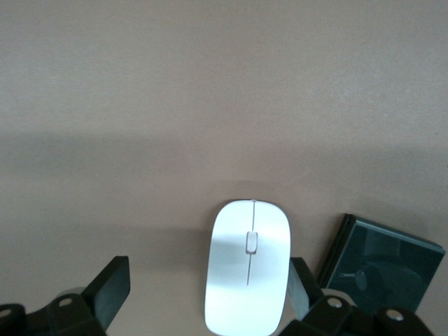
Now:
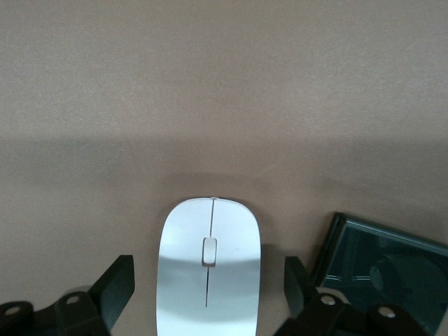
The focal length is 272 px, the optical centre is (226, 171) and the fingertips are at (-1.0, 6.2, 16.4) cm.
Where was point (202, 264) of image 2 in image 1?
[245, 252]
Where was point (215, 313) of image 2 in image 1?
[254, 291]
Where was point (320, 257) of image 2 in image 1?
[332, 251]
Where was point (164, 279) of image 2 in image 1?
[215, 263]
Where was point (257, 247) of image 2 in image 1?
[288, 240]
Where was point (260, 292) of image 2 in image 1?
[288, 278]
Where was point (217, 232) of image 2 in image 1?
[257, 227]
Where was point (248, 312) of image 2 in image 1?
[279, 291]
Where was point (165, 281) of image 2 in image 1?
[216, 264]
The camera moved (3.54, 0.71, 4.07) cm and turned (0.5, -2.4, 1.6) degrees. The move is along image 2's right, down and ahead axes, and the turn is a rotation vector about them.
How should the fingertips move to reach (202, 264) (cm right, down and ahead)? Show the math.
Same point in image 1: (245, 252)
Lens distortion: small
Corrected for the turn = (245, 252) rotated by (-0.5, 2.4, -1.6) degrees = (259, 254)
Shift in x = 259 - 202 = 57 px
Pixels from centre = 259 - 226 = 33 px
Depth = (focal length · move right - pixels from centre · move ahead) / shift = (272 · 3.54 - 33 · 4.07) / 57 = (962.88 - 134.31) / 57 = 828.57 / 57 = 14.5 cm
Right of the camera = (x - centre x) · depth / focal length = (202 - 226) · 14.5 / 272 = -1.3 cm
Down from the camera = (y - centre y) · depth / focal length = (264 - 171) · 14.5 / 272 = 5.0 cm
From the fingertips = (right, down, depth) - fingertips = (-1.3, 5.0, 14.5) - (-1.0, 6.2, 16.4) = (-0.3, -1.2, -1.9) cm
Is that point where the fingertips would close? maybe
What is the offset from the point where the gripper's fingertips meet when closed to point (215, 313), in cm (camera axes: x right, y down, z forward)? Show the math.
Same point in image 1: (254, 291)
Lens distortion: small
Corrected for the turn = (254, 291) rotated by (-0.5, 2.4, -1.6) degrees = (269, 294)
Shift in x = 269 - 215 = 54 px
Pixels from centre = 269 - 226 = 43 px
Depth = (focal length · move right - pixels from centre · move ahead) / shift = (272 · 3.54 - 43 · 4.07) / 54 = (962.88 - 175.01) / 54 = 787.87 / 54 = 14.6 cm
Right of the camera = (x - centre x) · depth / focal length = (215 - 226) · 14.6 / 272 = -0.6 cm
Down from the camera = (y - centre y) · depth / focal length = (313 - 171) · 14.6 / 272 = 7.6 cm
From the fingertips = (right, down, depth) - fingertips = (-0.6, 7.6, 14.6) - (-1.0, 6.2, 16.4) = (0.4, 1.4, -1.8) cm
Is that point where the fingertips would close? maybe
